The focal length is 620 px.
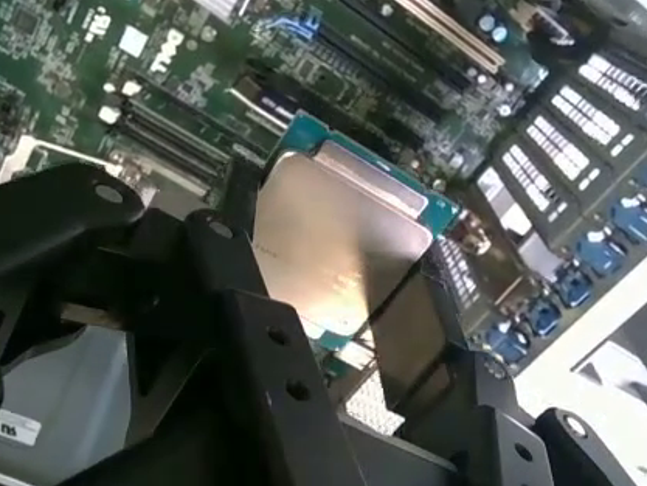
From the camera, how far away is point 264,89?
0.288 m

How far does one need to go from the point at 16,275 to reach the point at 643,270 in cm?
23.4

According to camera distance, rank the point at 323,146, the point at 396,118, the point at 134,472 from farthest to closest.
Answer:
the point at 396,118, the point at 323,146, the point at 134,472

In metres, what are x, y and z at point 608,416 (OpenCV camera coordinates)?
(0.248, 0.151, 0.532)

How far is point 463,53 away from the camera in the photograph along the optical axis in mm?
345

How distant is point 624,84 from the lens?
30.0cm

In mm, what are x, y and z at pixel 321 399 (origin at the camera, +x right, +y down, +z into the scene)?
(0, 20, 79)

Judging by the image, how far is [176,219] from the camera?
0.115 meters

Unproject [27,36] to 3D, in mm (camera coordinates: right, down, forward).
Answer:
(-164, -114, 337)

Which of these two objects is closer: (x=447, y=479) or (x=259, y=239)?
(x=447, y=479)

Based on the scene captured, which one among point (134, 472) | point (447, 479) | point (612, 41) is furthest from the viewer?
point (612, 41)

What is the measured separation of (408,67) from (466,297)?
0.133m

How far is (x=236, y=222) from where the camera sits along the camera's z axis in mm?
122

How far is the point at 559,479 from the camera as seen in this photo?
106 millimetres

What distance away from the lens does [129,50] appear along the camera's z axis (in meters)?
0.342

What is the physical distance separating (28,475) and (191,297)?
0.279 meters

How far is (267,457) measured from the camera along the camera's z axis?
0.067m

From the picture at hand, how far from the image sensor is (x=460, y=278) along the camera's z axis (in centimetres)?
34.3

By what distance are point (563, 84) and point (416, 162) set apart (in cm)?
9.2

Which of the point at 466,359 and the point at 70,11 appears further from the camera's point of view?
the point at 70,11

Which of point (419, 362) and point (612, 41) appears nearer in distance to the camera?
point (419, 362)

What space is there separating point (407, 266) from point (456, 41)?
0.218 meters
